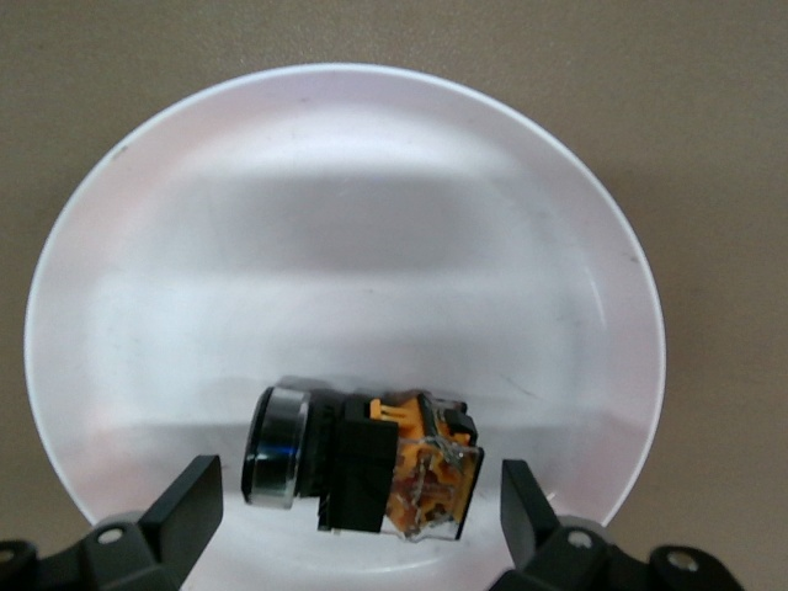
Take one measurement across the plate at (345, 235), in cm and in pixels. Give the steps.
Actual size ~ 17.6 cm
Opposite edges: (25, 327), (663, 327)
Apparent size = 663 - 25 = 638 px
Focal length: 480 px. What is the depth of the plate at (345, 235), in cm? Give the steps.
Distance from the camera = focal length * actual size / apparent size = 480 * 17.6 / 638 = 13.2 cm
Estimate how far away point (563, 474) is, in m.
0.161
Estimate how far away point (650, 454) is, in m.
0.169
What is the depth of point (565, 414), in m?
0.159
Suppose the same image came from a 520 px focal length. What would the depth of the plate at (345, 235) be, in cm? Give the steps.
Distance from the camera = focal length * actual size / apparent size = 520 * 17.6 / 638 = 14.3 cm
